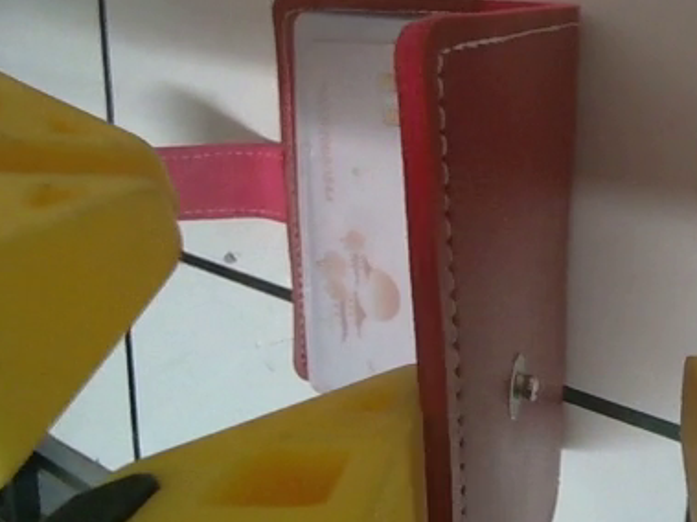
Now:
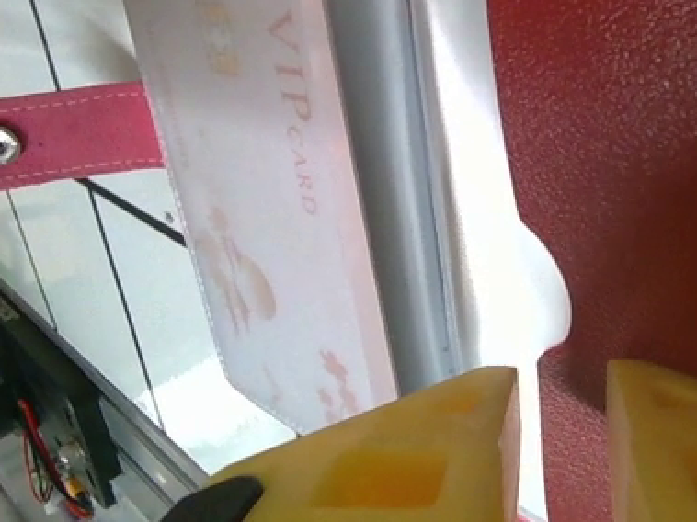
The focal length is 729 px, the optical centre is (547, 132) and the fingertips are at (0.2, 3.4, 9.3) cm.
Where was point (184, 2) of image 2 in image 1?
[366, 74]
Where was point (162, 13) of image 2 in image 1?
[338, 82]
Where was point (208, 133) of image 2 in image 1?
[364, 171]
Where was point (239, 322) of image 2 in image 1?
[350, 327]
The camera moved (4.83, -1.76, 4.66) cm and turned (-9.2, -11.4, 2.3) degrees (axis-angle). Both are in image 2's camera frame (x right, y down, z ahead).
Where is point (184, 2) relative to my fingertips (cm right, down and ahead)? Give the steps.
Same point in image 1: (366, 74)
Lens distortion: small
Without the rotation = (366, 74) rotated by (9.2, 11.4, -2.3) degrees = (508, -39)
Parallax in x = 508 − 184 = 324 px
Pixels from centre = 508 − 547 = -39 px
Depth = (focal length × move right − pixels from centre × move ahead) ÷ parallax = (729 × 4.83 − (-39) × 4.66) ÷ 324 = (3521.07 − (-181.74)) ÷ 324 = 3702.81 ÷ 324 = 11.4 cm
Right of the camera = (x − centre x) × depth ÷ focal length = (184 − 547) × 11.4 ÷ 729 = -5.7 cm
Down from the camera = (y − centre y) × depth ÷ focal length = (2 − 132) × 11.4 ÷ 729 = -2.0 cm
Offset = (right, down, depth) − fingertips = (-5.7, -2.0, 11.4) − (0.2, 3.4, 9.3) = (-5.9, -5.4, 2.1) cm
Would closing now pinch that exact spot? no
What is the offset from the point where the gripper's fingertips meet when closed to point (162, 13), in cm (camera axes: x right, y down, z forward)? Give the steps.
Same point in image 1: (338, 82)
Lens distortion: small
Without the rotation = (338, 82) rotated by (9.2, 11.4, -2.3) degrees = (482, -29)
Parallax in x = 482 − 162 = 320 px
Pixels from centre = 482 − 547 = -65 px
Depth = (focal length × move right − pixels from centre × move ahead) ÷ parallax = (729 × 4.83 − (-65) × 4.66) ÷ 320 = (3521.07 − (-302.9)) ÷ 320 = 3823.97 ÷ 320 = 11.9 cm
Right of the camera = (x − centre x) × depth ÷ focal length = (162 − 547) × 11.9 ÷ 729 = -6.3 cm
Down from the camera = (y − centre y) × depth ÷ focal length = (13 − 132) × 11.9 ÷ 729 = -1.9 cm
Offset = (right, down, depth) − fingertips = (-6.3, -1.9, 11.9) − (0.2, 3.4, 9.3) = (-6.5, -5.3, 2.6) cm
Would closing now pinch that exact spot? no
